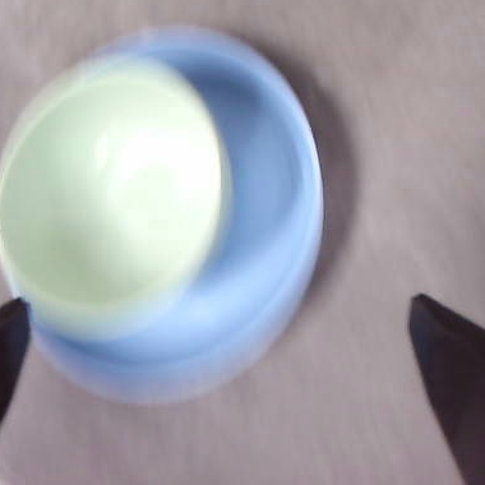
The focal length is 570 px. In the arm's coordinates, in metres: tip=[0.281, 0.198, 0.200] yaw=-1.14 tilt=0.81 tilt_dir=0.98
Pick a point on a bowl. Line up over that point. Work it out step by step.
Bowl: pixel (110, 207)
Spot straight below the gripper: (393, 337)
Error right in the picture ~ -0.153 m
Error up in the picture ~ 0.072 m
Picture right, in the arm's axes = (cos(yaw), sin(yaw)) = (cos(-1.14), sin(-1.14)) = (0.418, -0.909)
Picture up, in the arm's axes = (-sin(yaw), cos(yaw)) = (0.909, 0.418)
Move = error right * picture right + error up * picture up = -0.153 * (0.418, -0.909) + 0.072 * (0.909, 0.418) = (0.001, 0.169) m
Goal = tip + move = (0.281, 0.198) + (0.001, 0.169) = (0.282, 0.367) m
Length of the move = sqrt(0.001**2 + 0.169**2) = 0.169 m
Already lined up (within 0.02 m)? 0.169 >= 0.02, so no
